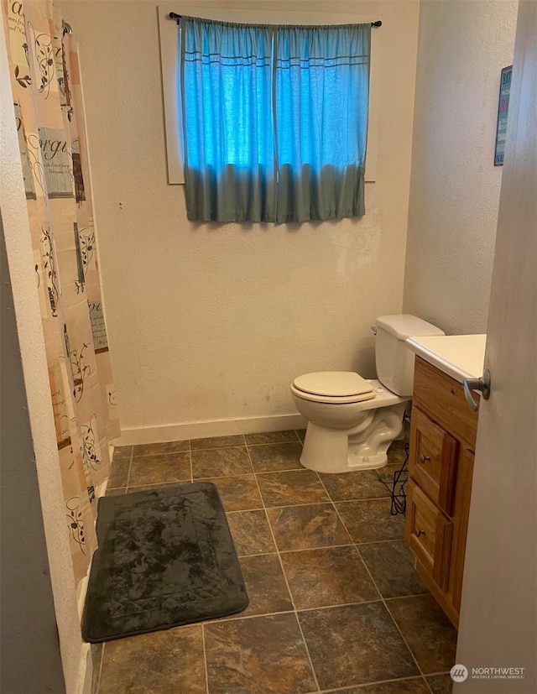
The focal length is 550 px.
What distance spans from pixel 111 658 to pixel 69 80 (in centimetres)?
206

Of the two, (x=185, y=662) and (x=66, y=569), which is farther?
(x=185, y=662)

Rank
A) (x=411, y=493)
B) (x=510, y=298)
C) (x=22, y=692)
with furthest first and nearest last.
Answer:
(x=411, y=493)
(x=22, y=692)
(x=510, y=298)

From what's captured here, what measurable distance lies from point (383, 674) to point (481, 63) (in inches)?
89.4

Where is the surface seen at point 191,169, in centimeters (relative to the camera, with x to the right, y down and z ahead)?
(-38, -88, 273)

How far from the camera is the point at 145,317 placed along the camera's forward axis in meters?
2.91

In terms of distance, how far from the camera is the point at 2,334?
103cm

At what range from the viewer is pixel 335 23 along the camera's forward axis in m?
2.69

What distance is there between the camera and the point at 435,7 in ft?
8.50

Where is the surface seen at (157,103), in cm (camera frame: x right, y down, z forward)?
(-54, -119, 266)

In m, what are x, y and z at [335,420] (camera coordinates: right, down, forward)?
(0.32, 0.35, 2.62)

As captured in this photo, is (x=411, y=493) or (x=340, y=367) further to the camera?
(x=340, y=367)

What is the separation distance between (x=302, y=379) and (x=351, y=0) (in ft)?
6.23

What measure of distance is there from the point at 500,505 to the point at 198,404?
2.25m

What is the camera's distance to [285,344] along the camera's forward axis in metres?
3.10

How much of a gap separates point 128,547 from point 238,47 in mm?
2305

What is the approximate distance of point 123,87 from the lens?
2621mm

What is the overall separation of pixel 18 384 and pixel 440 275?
2131 millimetres

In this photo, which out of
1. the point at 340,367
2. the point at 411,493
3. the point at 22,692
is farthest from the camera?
the point at 340,367

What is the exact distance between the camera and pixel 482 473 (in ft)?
3.66

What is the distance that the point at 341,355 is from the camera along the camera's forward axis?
10.5 ft

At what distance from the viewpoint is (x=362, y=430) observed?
2764mm

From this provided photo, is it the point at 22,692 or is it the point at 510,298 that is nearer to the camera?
the point at 510,298
